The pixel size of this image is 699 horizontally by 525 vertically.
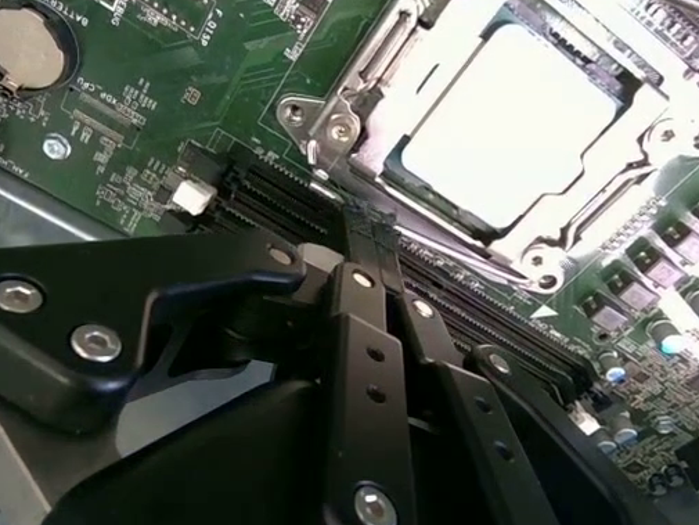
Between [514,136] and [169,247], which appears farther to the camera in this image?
[514,136]

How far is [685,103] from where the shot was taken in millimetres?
145

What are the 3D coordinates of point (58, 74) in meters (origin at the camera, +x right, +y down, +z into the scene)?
(-0.075, -0.049, 0.138)

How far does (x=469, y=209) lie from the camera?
0.155m

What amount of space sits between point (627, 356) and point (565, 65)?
4.27 inches

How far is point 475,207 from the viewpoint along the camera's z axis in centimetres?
15.4

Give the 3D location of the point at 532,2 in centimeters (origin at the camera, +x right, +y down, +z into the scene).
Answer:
(4.2, -6.0, 13.1)

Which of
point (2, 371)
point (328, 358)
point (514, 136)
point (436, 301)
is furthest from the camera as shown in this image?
point (436, 301)

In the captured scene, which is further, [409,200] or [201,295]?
[409,200]

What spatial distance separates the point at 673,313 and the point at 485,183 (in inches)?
3.31

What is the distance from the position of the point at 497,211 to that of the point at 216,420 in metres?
0.107

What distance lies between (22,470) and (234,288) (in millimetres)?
46

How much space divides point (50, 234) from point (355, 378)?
11.7 cm

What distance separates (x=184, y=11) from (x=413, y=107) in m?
0.062

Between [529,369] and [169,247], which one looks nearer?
[169,247]

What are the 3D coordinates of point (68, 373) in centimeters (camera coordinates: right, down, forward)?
(-3.4, 1.3, 6.4)

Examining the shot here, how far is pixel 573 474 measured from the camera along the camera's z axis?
0.096 m

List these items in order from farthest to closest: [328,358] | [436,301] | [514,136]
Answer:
[436,301], [514,136], [328,358]

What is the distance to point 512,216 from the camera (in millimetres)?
156

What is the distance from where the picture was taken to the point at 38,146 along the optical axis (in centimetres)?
15.4

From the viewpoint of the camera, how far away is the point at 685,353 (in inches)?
7.55

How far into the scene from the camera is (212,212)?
15.0 centimetres

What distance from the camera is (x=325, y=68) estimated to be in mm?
143
